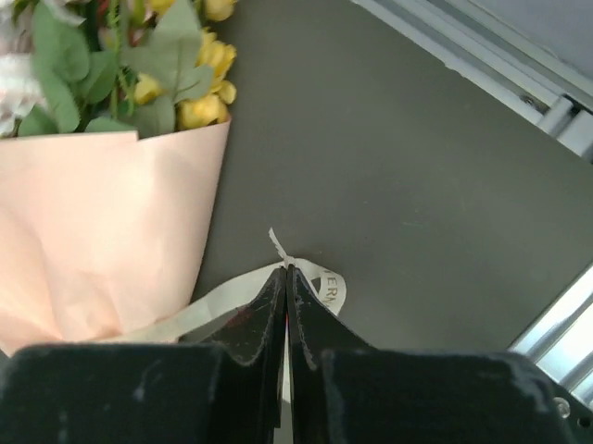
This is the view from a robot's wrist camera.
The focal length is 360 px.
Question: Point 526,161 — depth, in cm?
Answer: 27.0 centimetres.

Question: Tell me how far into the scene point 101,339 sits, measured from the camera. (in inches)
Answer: 11.2 inches.

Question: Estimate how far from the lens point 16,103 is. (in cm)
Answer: 25.4 centimetres.

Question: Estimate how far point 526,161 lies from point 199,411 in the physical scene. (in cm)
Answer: 30.7 centimetres.

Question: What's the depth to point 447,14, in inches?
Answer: 11.3 inches.

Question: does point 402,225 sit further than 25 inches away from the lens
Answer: No.

